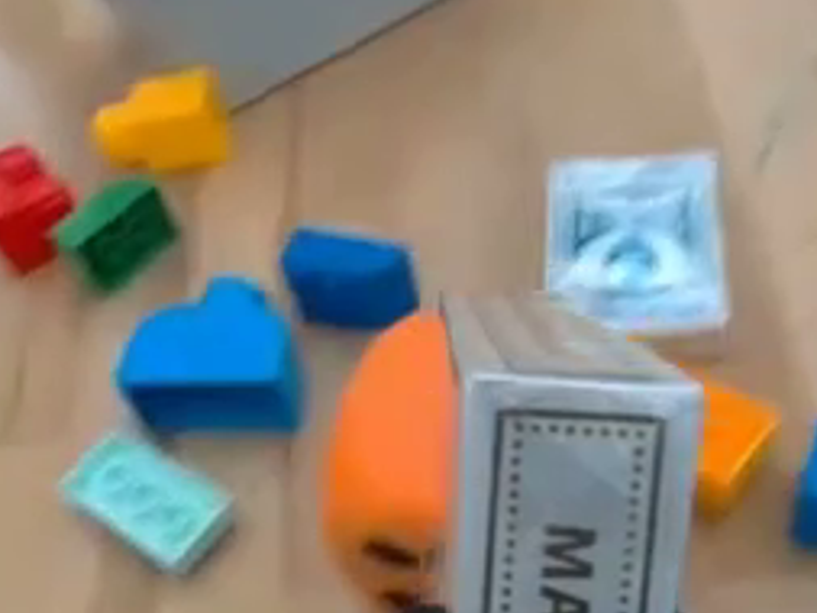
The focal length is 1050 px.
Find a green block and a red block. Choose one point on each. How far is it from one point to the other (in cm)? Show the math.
Green block: pixel (114, 233), depth ≈ 44.5 cm
Red block: pixel (14, 198), depth ≈ 45.8 cm
Difference in the image plane ≈ 5.2 cm
Depth difference = 45.8 - 44.5 = 1.3 cm
Total distance = sqrt(difference in the image plane^2 + depth difference^2) = sqrt(5.2^2 + 1.3^2) = 5.4 cm
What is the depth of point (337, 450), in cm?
30.3
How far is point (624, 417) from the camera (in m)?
0.079
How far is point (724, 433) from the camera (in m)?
0.339
